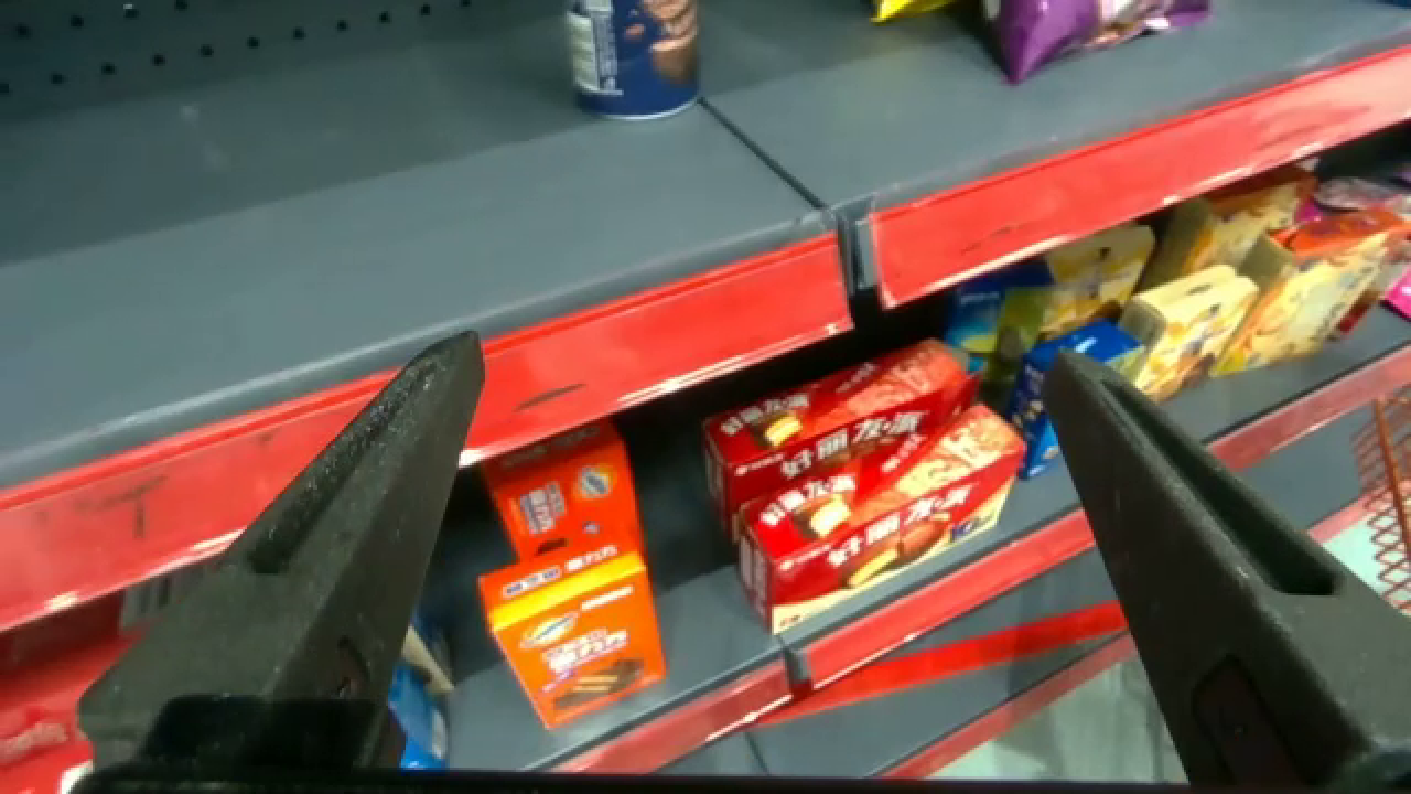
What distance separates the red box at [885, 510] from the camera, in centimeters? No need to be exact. 55 cm
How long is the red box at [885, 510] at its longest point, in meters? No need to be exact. 0.25 m
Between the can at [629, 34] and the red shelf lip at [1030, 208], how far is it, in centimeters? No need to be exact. 20 cm
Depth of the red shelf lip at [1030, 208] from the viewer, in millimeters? 325 mm
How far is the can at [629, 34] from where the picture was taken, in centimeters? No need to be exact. 33 cm
